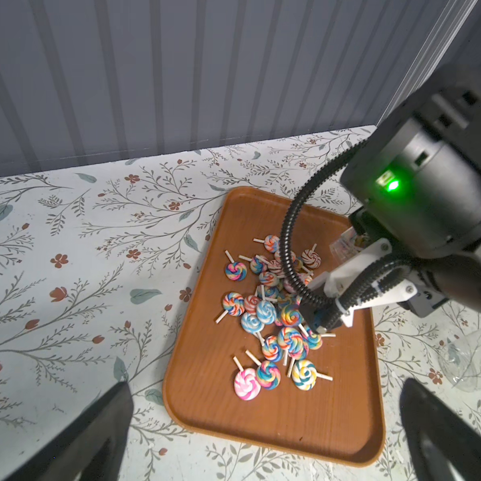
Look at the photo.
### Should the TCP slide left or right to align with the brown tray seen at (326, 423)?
right

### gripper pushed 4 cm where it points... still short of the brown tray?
yes

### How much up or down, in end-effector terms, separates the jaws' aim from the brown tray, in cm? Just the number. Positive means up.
-19

